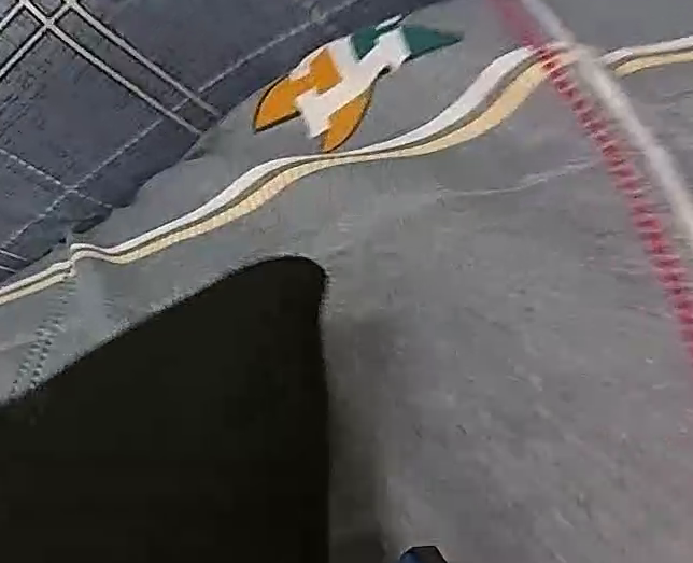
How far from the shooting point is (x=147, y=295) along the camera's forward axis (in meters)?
0.24

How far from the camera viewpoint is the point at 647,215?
0.15m

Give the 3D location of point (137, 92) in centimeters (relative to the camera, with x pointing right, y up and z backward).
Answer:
(-9.2, 9.0, -28.7)

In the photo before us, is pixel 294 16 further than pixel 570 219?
Yes

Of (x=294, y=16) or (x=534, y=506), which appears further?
(x=294, y=16)

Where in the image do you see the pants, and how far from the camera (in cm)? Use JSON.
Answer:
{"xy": [135, 549], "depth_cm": 11.6}

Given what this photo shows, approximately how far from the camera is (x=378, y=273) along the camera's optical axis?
186mm

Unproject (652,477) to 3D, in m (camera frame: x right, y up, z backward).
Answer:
(0.062, -0.035, -0.117)

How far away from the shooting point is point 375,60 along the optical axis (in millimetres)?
248

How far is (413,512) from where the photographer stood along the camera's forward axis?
13.8 centimetres

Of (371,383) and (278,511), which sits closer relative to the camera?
(278,511)

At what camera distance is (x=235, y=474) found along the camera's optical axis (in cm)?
12.7

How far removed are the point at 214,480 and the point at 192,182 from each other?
181 millimetres

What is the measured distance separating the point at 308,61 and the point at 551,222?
155 millimetres

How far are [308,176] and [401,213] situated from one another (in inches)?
2.00

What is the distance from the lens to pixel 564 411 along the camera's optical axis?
0.14 m

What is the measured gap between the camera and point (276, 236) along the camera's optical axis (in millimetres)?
221

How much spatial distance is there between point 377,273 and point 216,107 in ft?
0.51
